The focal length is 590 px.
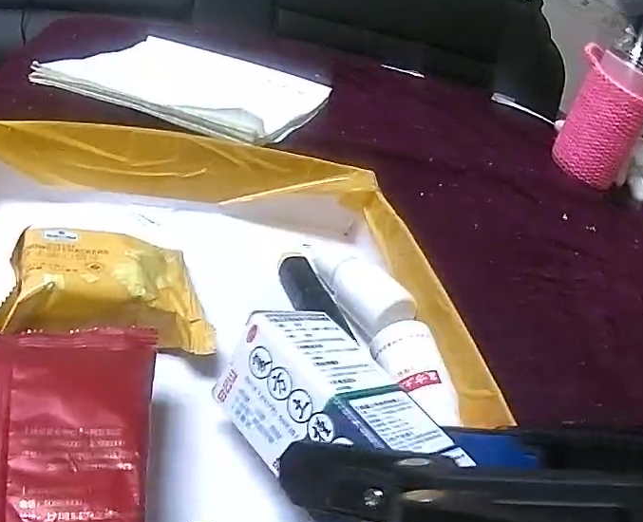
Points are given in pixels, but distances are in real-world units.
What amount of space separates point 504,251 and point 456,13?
50.33 inches

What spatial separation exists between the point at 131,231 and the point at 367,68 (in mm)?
441

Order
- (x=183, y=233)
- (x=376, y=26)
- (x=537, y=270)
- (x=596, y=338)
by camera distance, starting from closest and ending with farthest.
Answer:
(x=183, y=233), (x=596, y=338), (x=537, y=270), (x=376, y=26)

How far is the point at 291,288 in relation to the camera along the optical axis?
0.25 metres

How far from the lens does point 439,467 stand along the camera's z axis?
0.11 m

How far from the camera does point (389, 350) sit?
221mm

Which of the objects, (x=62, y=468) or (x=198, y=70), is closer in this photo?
(x=62, y=468)

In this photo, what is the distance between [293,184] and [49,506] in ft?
0.69

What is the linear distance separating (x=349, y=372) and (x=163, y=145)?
159 millimetres

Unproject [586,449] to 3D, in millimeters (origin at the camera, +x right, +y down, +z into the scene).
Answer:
(75, 48, 144)

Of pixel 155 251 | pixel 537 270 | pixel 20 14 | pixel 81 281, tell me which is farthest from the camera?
pixel 20 14

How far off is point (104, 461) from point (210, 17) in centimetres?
130.3

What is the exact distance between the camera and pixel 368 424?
147 millimetres

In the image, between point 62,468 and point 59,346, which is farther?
point 59,346

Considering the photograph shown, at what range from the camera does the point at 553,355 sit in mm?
304

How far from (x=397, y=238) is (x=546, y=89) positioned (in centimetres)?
151.0

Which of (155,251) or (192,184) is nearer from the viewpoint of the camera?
(155,251)

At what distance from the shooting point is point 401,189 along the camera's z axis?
0.40 meters

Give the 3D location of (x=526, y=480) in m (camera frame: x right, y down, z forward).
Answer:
(0.036, 0.036, 0.090)

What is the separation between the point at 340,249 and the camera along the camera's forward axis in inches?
12.05

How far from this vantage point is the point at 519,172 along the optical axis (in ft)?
1.69

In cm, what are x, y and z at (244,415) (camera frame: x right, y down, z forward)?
(-2.3, 4.6, 16.9)

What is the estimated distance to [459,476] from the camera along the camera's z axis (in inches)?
3.96
